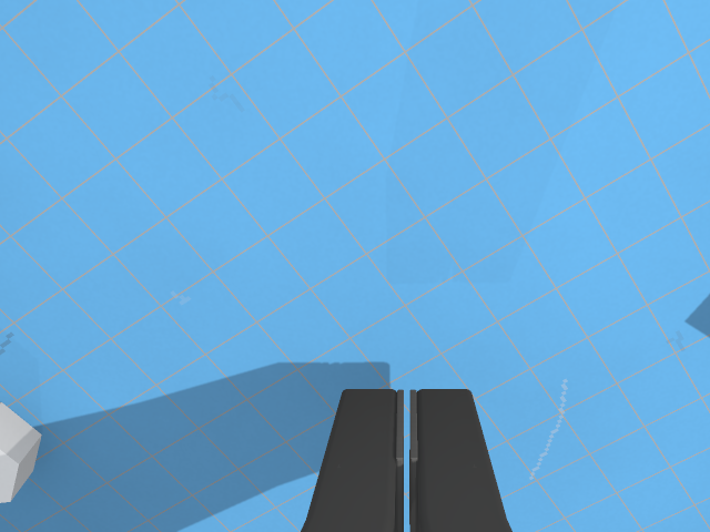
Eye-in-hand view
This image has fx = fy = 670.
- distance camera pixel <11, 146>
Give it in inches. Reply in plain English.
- The camera is 4 inches from pixel <11, 146>.
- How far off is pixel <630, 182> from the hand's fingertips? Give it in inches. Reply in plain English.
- About 2 inches.
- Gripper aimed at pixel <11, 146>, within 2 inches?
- No
